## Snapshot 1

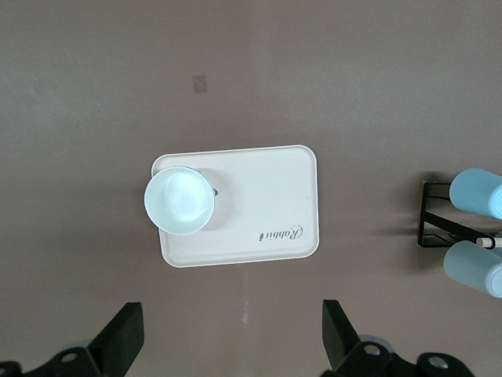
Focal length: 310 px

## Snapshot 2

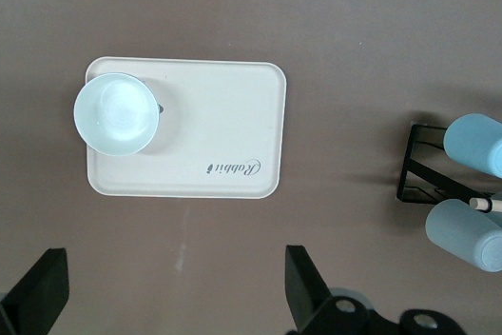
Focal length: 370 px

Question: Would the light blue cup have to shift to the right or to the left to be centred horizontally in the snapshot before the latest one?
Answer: left

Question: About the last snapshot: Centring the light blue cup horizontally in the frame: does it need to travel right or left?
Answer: left

